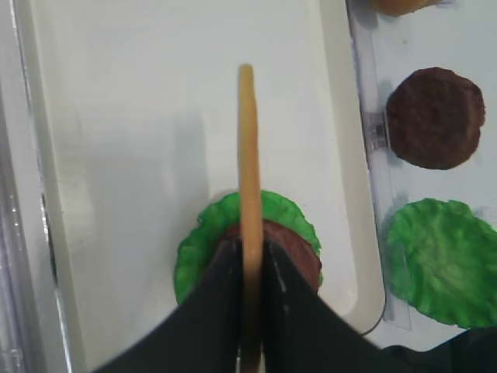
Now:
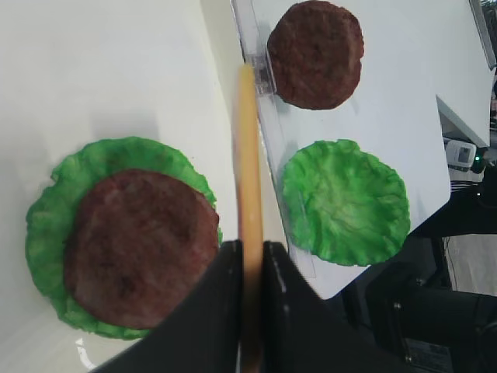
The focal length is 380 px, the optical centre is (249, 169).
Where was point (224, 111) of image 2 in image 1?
[337, 163]
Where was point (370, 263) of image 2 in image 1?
[470, 326]
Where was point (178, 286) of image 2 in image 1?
hidden
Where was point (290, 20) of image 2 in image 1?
[411, 84]
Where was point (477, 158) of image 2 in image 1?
out of view
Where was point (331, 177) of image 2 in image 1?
[437, 235]
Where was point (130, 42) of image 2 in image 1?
[263, 106]
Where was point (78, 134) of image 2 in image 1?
[217, 183]
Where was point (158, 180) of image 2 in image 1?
[275, 230]
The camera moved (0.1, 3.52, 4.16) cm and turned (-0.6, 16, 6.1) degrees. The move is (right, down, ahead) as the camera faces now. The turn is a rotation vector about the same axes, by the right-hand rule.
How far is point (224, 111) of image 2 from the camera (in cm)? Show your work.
Match in image 1: (337, 163)
Lens distortion: small
With the camera's turn undone = (337, 163) rotated by (0.6, -16, -6.1) degrees = (228, 156)
Parallax in y = 156 − 111 = 45 px
Pixels from centre = 156 − 169 = -13 px
Depth = (focal length × move down − pixels from centre × move ahead) ÷ parallax = (380 × 3.52 − (-13) × 4.16) ÷ 45 = (1337.6 − (-54.08)) ÷ 45 = 1391.68 ÷ 45 = 30.9 cm
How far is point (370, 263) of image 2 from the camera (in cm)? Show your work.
Match in image 1: (470, 326)
Lens distortion: small
With the camera's turn undone = (470, 326) rotated by (0.6, -16, -6.1) degrees = (357, 288)
Parallax in y = 288 − 263 = 25 px
Pixels from centre = 288 − 169 = 119 px
Depth = (focal length × move down − pixels from centre × move ahead) ÷ parallax = (380 × 3.52 − 119 × 4.16) ÷ 25 = (1337.6 − 495.04) ÷ 25 = 842.56 ÷ 25 = 33.7 cm
